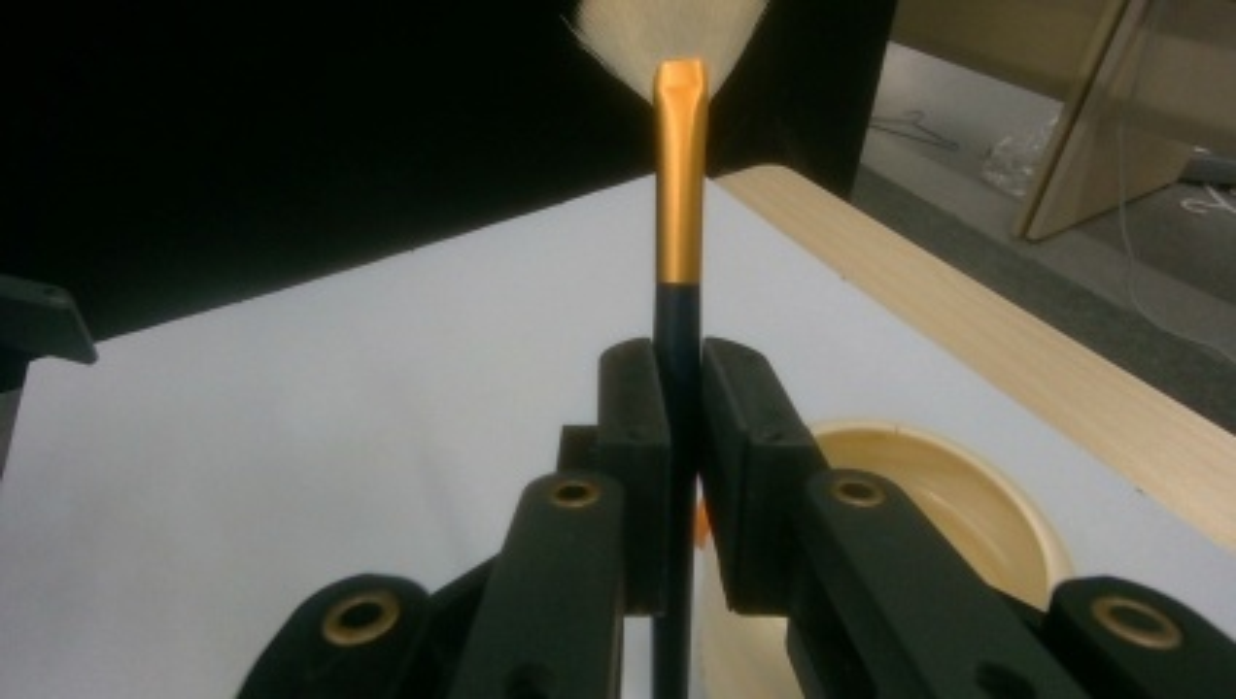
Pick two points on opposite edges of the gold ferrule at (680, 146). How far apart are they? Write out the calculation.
Real size ≈ 3.0 cm
Edges: (680, 62), (680, 283)
Apparent size = 283 - 62 = 221 px
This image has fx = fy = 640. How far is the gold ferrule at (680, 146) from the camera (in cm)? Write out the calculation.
Distance = focal length × real size / apparent size = 640 × 3.0 / 221 = 8.7 cm
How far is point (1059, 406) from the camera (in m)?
0.363
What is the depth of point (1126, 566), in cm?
27.2
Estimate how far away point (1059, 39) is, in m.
1.401
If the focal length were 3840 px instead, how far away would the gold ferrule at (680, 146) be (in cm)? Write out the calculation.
Distance = focal length × real size / apparent size = 3840 × 3.0 / 221 = 52.1 cm
